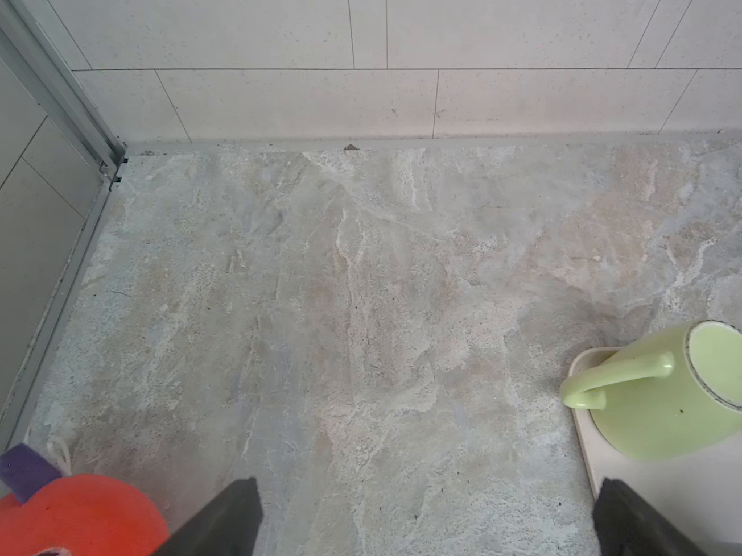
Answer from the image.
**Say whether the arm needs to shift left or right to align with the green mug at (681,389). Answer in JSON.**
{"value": "right"}

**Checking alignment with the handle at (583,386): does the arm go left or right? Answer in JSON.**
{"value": "right"}

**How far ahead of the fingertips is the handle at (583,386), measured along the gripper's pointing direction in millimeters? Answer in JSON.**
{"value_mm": 153}

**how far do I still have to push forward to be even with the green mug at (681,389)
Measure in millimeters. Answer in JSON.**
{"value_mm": 122}

